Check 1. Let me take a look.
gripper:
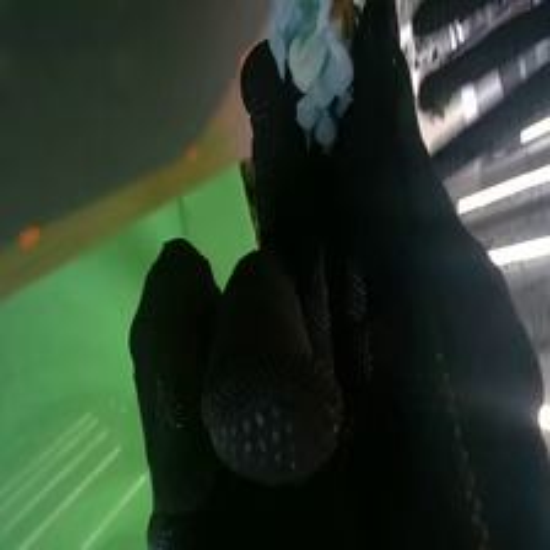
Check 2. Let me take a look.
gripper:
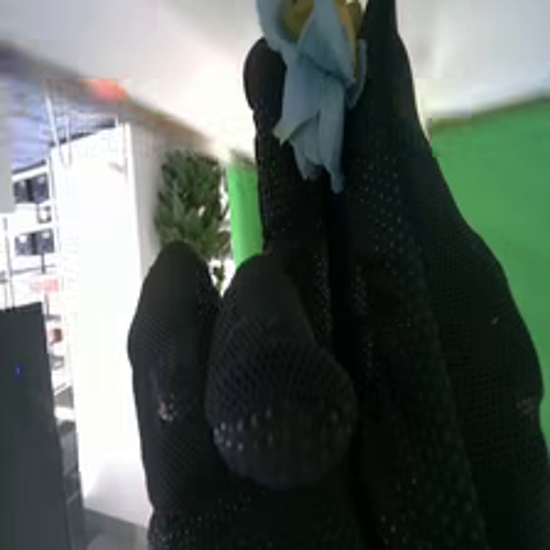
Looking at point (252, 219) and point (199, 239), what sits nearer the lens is point (252, 219).
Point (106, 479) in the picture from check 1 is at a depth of 38 in.
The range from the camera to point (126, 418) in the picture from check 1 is 39 in.
